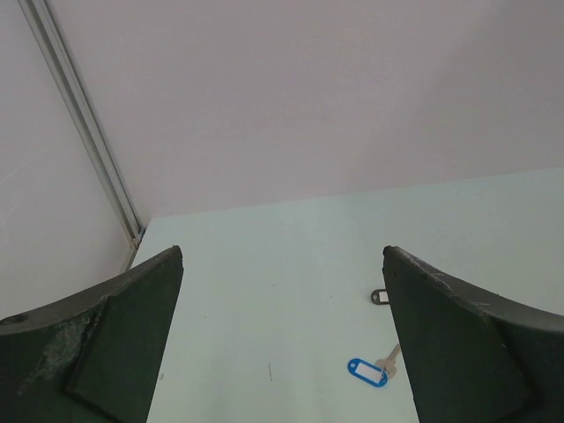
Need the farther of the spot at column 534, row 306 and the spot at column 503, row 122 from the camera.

spot at column 503, row 122

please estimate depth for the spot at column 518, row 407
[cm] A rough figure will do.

7

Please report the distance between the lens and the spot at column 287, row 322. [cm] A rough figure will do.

48

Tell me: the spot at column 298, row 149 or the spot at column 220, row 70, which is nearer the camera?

spot at column 220, row 70

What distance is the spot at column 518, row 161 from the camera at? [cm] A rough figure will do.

71

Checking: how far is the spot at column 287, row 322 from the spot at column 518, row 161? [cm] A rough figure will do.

60

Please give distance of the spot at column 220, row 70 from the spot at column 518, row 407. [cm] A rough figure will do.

60

